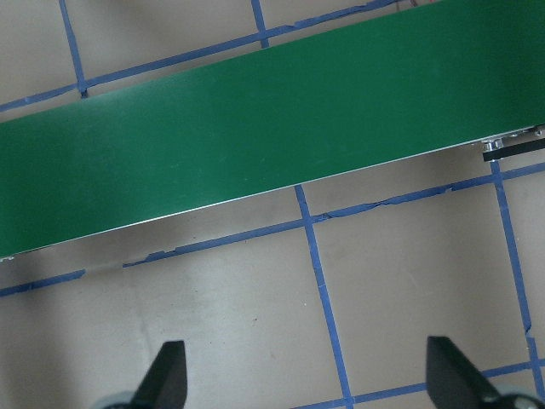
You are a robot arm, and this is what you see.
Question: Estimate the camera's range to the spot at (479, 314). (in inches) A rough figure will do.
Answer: 20

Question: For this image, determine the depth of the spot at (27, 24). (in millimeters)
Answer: 515

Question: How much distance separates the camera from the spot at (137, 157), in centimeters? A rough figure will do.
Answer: 44

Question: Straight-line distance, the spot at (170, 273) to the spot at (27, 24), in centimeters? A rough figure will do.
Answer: 38

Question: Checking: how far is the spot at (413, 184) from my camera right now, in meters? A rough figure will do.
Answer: 0.49

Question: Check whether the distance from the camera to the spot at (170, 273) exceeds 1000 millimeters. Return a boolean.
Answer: false

